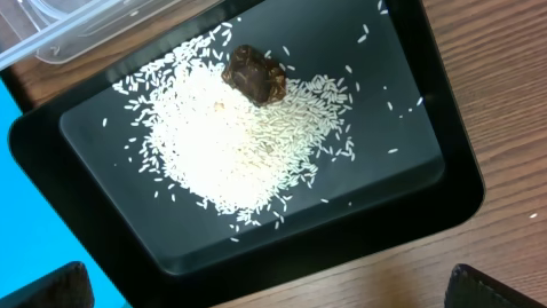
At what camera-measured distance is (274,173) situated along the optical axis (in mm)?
279

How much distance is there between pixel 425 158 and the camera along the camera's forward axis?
0.874 feet

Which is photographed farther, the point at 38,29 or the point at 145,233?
the point at 145,233

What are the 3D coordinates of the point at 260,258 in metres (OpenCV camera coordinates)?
(-0.011, 0.085, 0.304)

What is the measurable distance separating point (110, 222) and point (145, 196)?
0.121 ft

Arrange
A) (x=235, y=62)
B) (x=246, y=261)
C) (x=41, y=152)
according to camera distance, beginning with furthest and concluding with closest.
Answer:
(x=246, y=261), (x=41, y=152), (x=235, y=62)

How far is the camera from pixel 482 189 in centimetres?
22.7

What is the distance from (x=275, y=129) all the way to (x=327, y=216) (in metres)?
0.083

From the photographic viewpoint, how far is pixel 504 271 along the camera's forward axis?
30.1 cm

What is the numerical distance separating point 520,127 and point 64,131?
329mm

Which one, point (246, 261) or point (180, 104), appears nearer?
point (180, 104)

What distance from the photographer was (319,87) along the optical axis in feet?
0.822

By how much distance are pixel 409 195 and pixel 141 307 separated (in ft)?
0.744

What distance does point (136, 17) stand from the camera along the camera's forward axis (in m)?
0.241

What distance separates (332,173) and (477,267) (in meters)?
0.146

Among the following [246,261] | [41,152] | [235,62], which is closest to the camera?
[235,62]

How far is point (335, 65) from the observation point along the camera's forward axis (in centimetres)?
24.4

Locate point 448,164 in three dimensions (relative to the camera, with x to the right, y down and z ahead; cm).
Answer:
(12.4, 0.7, 26.5)

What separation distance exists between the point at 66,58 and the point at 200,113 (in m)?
0.100

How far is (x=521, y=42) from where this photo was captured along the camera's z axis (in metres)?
0.232

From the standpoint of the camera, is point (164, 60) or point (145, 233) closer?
point (164, 60)

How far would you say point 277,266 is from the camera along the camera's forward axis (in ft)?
0.952

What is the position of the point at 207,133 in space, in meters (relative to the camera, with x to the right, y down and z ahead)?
(-0.048, -0.015, 0.269)
